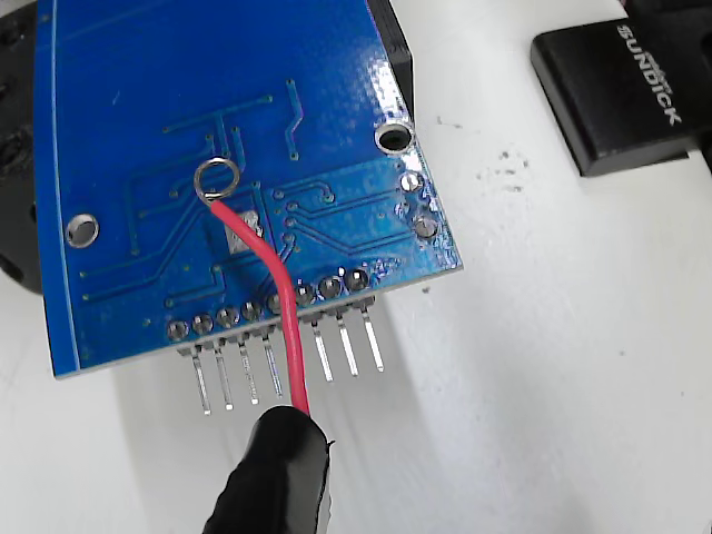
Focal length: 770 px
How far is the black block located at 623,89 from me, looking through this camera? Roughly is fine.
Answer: 0.24 metres
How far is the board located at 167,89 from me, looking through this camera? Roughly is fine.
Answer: 0.17 metres
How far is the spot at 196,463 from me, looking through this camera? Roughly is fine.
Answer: 0.22 metres
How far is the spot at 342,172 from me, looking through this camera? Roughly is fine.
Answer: 0.16 metres
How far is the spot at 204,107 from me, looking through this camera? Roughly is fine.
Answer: 0.17 metres
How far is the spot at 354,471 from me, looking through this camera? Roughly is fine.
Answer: 0.21 metres
